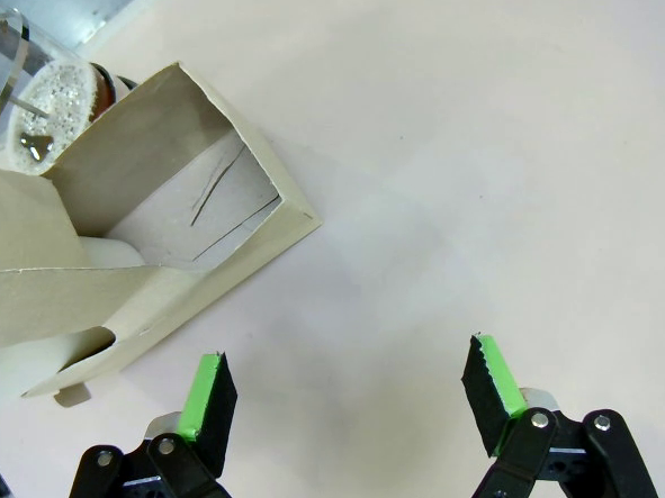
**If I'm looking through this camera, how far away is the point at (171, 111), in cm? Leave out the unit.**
19.4

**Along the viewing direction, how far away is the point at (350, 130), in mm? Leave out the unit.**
246

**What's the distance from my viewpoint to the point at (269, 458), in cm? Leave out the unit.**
23.8

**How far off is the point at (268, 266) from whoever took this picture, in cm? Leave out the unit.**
24.7

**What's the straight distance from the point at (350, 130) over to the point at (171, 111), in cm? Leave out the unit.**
10.9

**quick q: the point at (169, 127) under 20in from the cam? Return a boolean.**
true

